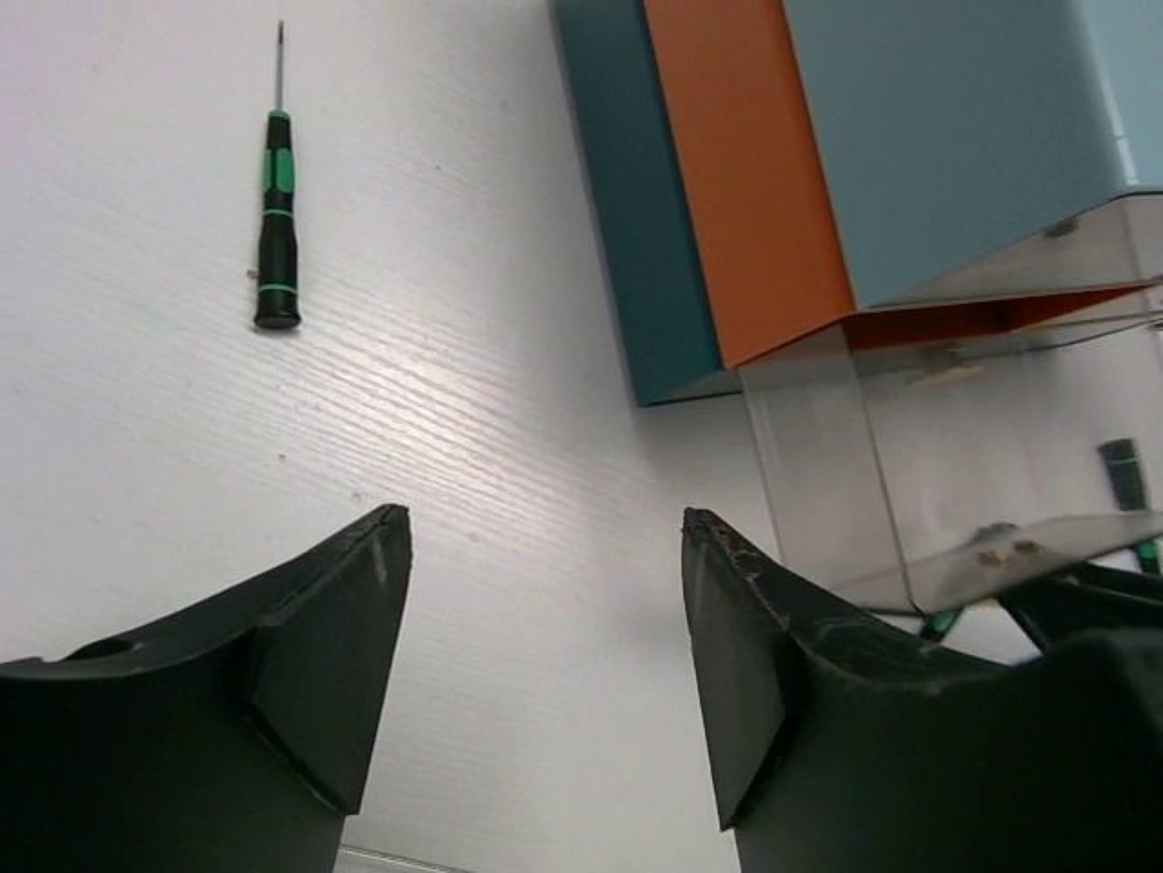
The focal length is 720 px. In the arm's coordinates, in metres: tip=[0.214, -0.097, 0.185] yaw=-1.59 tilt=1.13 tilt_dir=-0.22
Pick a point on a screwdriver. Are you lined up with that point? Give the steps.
Screwdriver: pixel (277, 313)
Spot straight below the gripper: (396, 558)
Offset right in the image ≈ -0.057 m
Offset up in the image ≈ 0.097 m
Image right, in the arm's axes = (cos(yaw), sin(yaw)) = (cos(-1.59), sin(-1.59)) = (-0.019, -1.000)
Image up, in the arm's axes = (-sin(yaw), cos(yaw)) = (1.000, -0.019)
Move = offset right · image right + offset up · image up = -0.057 · (-0.019, -1.000) + 0.097 · (1.000, -0.019) = (0.098, 0.055) m
Goal = tip + move = (0.214, -0.097) + (0.098, 0.055) = (0.312, -0.042) m
Distance to move = √(0.098² + 0.055²) = 0.112 m
Lined up (within 0.02 m)? 0.112 ≥ 0.02, so no
